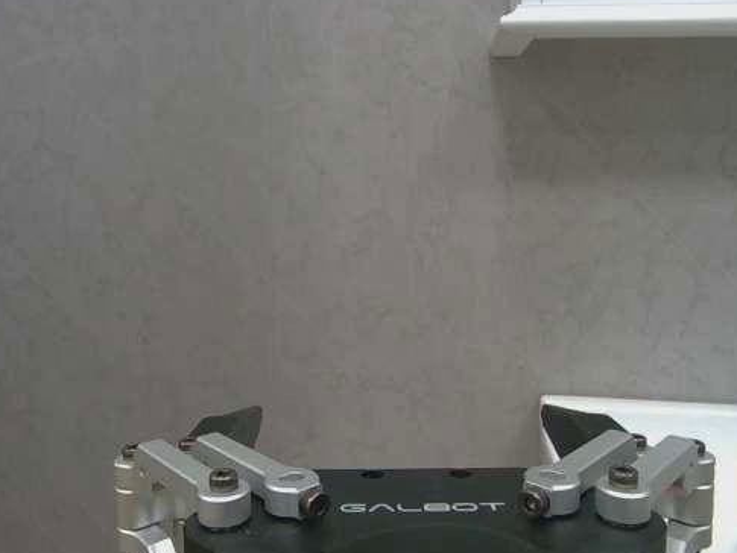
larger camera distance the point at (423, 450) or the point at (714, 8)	the point at (423, 450)
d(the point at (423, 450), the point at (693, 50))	20.2 inches
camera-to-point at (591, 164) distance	24.4 inches
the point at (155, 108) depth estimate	26.0 inches
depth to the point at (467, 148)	25.0 inches
